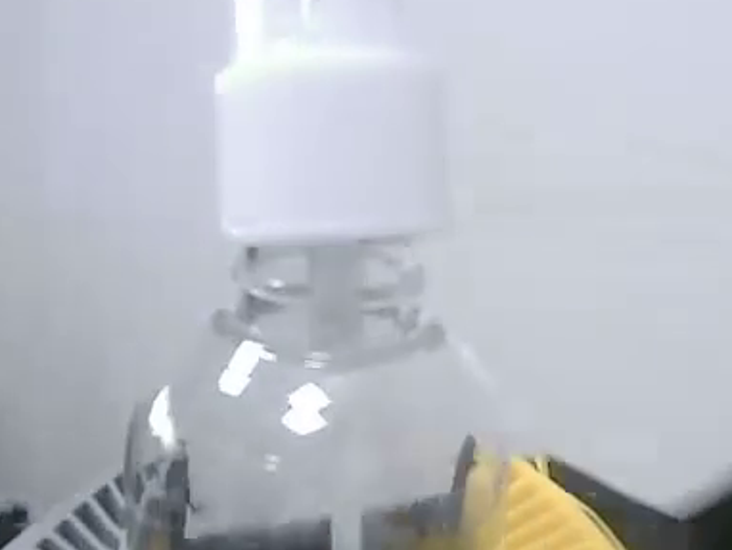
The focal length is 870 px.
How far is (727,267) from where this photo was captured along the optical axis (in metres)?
0.760

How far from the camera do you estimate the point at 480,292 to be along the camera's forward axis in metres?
0.955

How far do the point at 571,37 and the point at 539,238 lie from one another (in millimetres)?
198

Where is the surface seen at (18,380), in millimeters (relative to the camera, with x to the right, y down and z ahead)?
(-702, 213, 1708)

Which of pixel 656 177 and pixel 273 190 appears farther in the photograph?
pixel 656 177

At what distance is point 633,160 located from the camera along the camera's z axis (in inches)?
32.48

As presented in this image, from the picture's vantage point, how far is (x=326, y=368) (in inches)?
3.62

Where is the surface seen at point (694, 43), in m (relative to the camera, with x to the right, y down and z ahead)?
(0.283, -0.201, 0.789)

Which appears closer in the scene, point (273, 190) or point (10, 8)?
point (273, 190)

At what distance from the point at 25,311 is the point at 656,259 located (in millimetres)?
1304

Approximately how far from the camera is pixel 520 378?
2.996 ft

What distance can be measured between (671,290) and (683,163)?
11.1cm

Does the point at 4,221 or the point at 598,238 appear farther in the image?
the point at 4,221

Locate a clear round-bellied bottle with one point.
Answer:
(311, 424)

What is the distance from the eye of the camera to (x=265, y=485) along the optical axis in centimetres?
9.1

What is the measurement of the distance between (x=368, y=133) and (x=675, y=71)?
780 millimetres

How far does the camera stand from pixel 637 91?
0.826m

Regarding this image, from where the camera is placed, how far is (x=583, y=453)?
857mm
